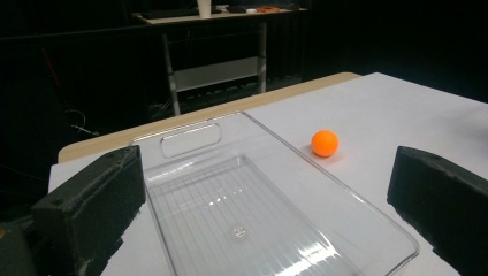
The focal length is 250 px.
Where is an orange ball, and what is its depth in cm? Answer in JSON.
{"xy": [323, 139], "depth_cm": 37.4}
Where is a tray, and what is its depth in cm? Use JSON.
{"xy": [257, 215], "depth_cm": 29.7}
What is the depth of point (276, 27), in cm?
224.8
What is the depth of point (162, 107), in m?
2.06
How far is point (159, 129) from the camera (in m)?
0.51
